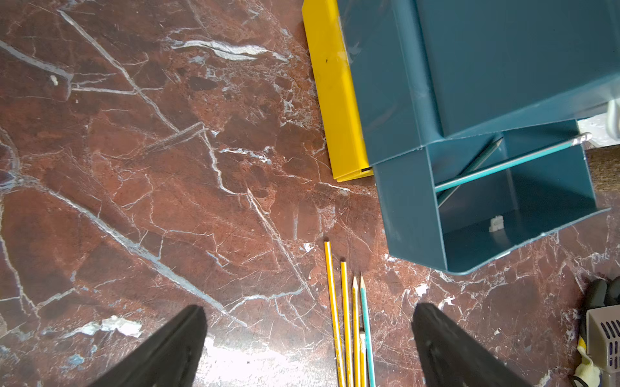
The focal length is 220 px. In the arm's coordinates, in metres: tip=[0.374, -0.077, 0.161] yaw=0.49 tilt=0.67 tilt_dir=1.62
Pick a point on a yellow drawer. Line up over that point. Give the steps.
Yellow drawer: at (335, 100)
Where the gripper would land: (264, 260)
Error right in the picture ≈ 0.059 m
Error up in the picture ≈ 0.152 m
Picture right, in the arm's axes = (cos(yaw), sin(yaw)) = (cos(0.49), sin(0.49)) = (0.882, 0.471)
Picture up, in the arm's axes = (-sin(yaw), cos(yaw)) = (-0.471, 0.882)
Move = error right · picture right + error up · picture up = 0.059 · (0.882, 0.471) + 0.152 · (-0.471, 0.882) = (-0.020, 0.162) m
Target = tip + move = (0.374, -0.077) + (-0.020, 0.162) = (0.354, 0.085) m
Distance to move = √((-0.020)² + 0.162²) = 0.163 m
Lined up before moving (within 0.02 m)? 0.163 ≥ 0.02, so no
